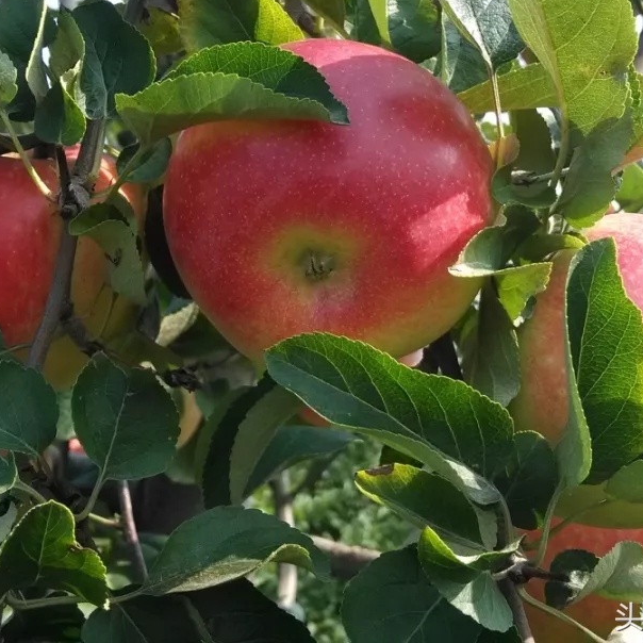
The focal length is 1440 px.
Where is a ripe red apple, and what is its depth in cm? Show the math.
Location: (334, 210)
Edges: (180, 274), (485, 145)
Apparent span = √((485 - 180)² + (274 - 145)²) = 331 px
Physical span ≈ 8.3 cm
Depth = focal length × physical span / apparent span = 1440 × 8.3 / 331 = 36.1 cm
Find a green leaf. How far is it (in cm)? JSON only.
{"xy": [566, 12], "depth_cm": 34.1}
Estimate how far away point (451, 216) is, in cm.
35.8
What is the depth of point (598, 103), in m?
0.355
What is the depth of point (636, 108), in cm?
35.6
